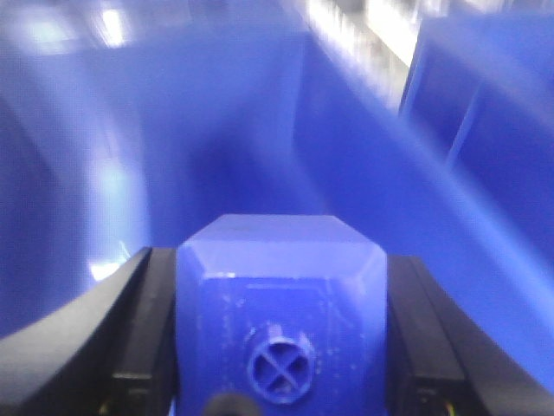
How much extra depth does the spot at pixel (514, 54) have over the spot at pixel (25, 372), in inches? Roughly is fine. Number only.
23

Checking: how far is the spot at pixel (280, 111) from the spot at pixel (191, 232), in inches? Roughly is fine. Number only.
7

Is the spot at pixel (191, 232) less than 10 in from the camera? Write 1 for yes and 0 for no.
0

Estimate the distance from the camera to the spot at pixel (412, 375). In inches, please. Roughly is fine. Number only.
3

